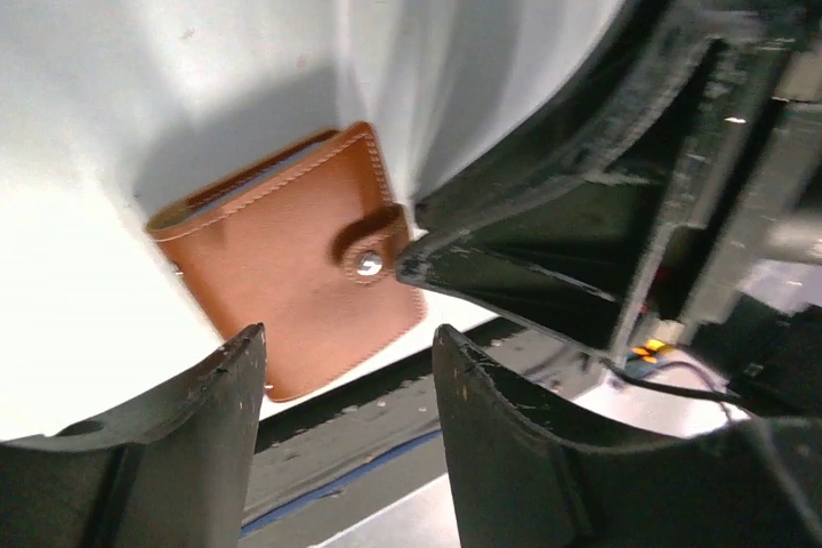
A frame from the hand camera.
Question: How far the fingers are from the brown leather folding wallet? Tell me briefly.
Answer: roughly 0.043 metres

